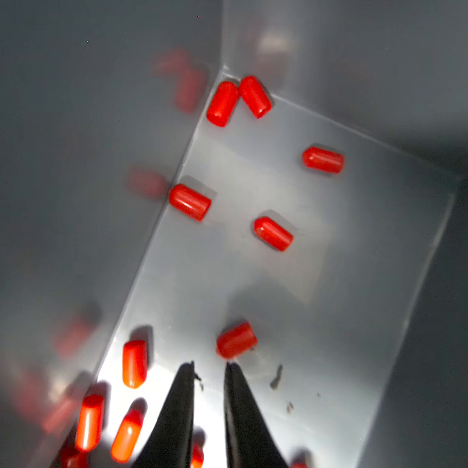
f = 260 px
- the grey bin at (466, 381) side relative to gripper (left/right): right
